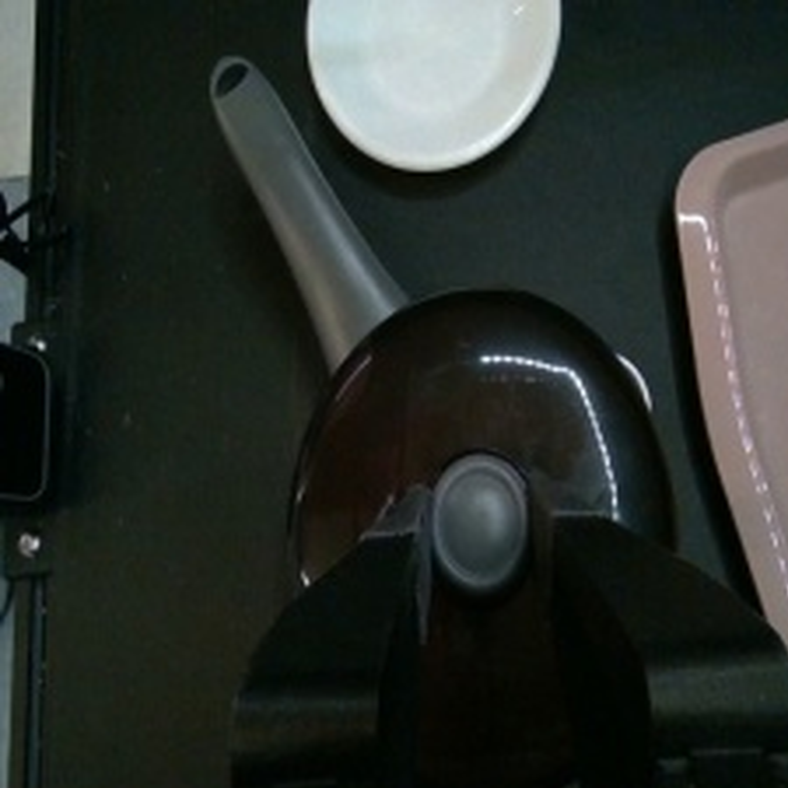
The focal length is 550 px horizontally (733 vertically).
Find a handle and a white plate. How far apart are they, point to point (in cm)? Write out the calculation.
Handle: pixel (348, 295), depth ≈ 18.5 cm
White plate: pixel (415, 85), depth ≈ 22.7 cm
Offset across the image ≈ 7.7 cm
Depth offset = 22.7 − 18.5 = 4.2 cm
Straight-line distance = √(offset across the image² + depth offset²) = √(7.7² + 4.2²) = 8.8 cm
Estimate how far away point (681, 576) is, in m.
0.091
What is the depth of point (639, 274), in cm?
21.3
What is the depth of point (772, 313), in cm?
20.4
